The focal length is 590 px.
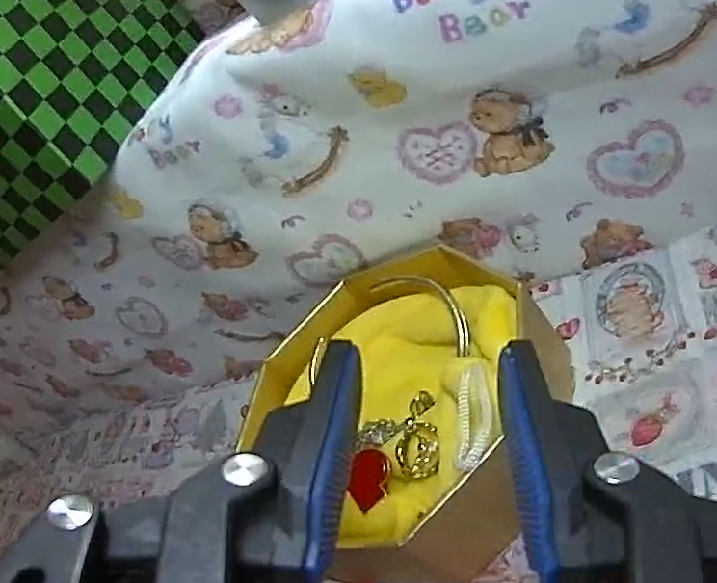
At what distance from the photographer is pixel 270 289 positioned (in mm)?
272

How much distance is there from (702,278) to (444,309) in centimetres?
9.5

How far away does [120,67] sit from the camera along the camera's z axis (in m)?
0.24

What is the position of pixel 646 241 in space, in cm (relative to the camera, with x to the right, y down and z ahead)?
(11.2, -1.7, 21.1)

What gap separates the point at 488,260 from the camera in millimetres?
233

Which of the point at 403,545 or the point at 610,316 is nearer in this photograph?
the point at 403,545

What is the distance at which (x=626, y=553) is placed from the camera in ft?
0.21

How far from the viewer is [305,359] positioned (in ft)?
0.82

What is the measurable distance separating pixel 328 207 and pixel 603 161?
10.6 cm

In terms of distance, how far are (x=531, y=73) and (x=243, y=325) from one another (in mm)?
197

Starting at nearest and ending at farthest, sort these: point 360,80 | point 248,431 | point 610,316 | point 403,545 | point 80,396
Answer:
point 403,545
point 360,80
point 610,316
point 248,431
point 80,396

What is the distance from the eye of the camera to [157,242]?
0.865ft

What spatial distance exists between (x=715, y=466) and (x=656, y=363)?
4.5 centimetres

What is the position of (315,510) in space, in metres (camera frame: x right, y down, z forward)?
(-0.007, 0.032, 0.081)

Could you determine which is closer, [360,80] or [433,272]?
[360,80]

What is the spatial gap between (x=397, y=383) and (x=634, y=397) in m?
0.09

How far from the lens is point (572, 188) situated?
201mm

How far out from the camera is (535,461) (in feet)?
0.28

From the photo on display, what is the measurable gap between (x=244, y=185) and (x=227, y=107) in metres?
0.04

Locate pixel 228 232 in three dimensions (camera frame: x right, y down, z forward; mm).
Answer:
(-56, -24, 249)

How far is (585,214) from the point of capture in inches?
8.21

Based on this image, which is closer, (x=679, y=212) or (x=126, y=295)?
(x=679, y=212)

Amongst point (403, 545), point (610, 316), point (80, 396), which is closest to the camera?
point (403, 545)
